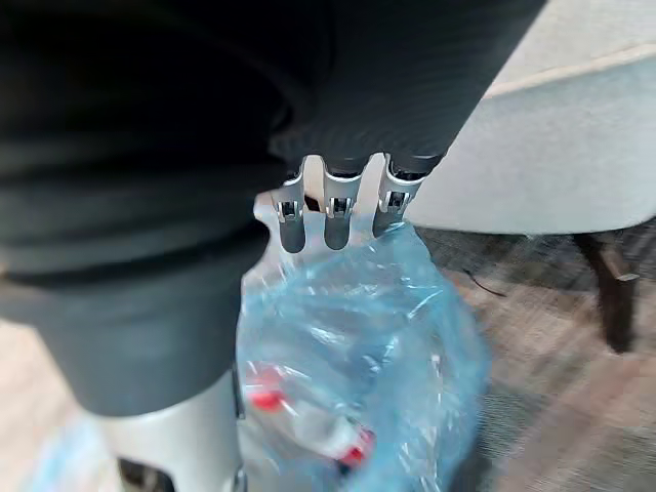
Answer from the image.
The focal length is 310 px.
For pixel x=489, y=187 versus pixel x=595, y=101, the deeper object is pixel x=489, y=187.
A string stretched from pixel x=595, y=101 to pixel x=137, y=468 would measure 241 mm.
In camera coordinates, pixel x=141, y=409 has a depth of 67 mm.
